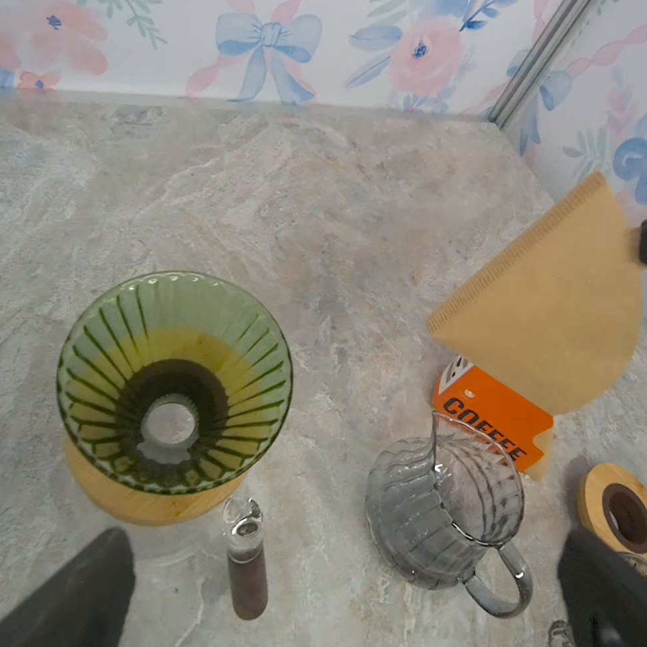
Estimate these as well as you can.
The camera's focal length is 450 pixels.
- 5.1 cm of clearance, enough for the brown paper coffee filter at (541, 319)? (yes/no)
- no
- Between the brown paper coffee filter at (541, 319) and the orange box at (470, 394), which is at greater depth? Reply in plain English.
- From the camera's viewpoint, the farther of the brown paper coffee filter at (541, 319) and the orange box at (470, 394) is the orange box.
